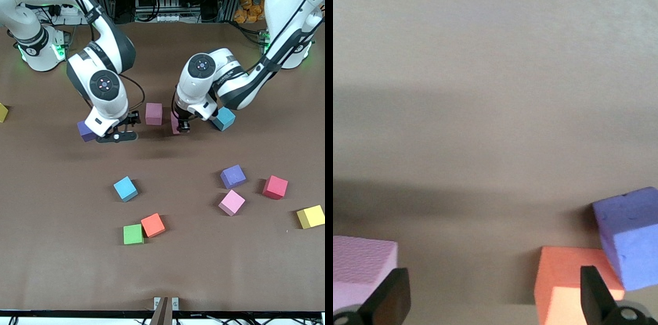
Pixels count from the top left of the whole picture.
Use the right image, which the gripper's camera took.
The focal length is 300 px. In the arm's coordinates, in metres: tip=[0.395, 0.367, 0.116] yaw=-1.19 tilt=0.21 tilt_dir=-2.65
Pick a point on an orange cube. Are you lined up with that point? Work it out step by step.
Orange cube: pixel (565, 291)
Where the gripper would land: (499, 186)
Error right in the picture: about 0.053 m
Error up in the picture: about -0.071 m
Picture right, in the arm's axes = (cos(yaw), sin(yaw)) = (cos(-1.19), sin(-1.19)) = (0.372, -0.928)
Picture up, in the arm's axes = (-sin(yaw), cos(yaw)) = (0.928, 0.372)
Move = error right * picture right + error up * picture up = 0.053 * (0.372, -0.928) + (-0.071) * (0.928, 0.372) = (-0.046, -0.076) m
New position = tip + move = (0.395, 0.367) + (-0.046, -0.076) = (0.349, 0.291) m
Length of the move = sqrt((-0.046)^2 + (-0.076)^2) = 0.089 m
Lined up (within 0.02 m)? 0.089 >= 0.02, so no
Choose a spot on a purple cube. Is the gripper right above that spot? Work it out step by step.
Purple cube: pixel (644, 236)
Where the gripper would land: (499, 186)
Error right in the picture: about 0.114 m
Error up in the picture: about -0.022 m
Picture right, in the arm's axes = (cos(yaw), sin(yaw)) = (cos(-1.19), sin(-1.19)) = (0.372, -0.928)
Picture up, in the arm's axes = (-sin(yaw), cos(yaw)) = (0.928, 0.372)
Move = error right * picture right + error up * picture up = 0.114 * (0.372, -0.928) + (-0.022) * (0.928, 0.372) = (0.022, -0.114) m
New position = tip + move = (0.395, 0.367) + (0.022, -0.114) = (0.417, 0.253) m
Length of the move = sqrt(0.022^2 + (-0.114)^2) = 0.116 m
Lined up (within 0.02 m)? 0.116 >= 0.02, so no
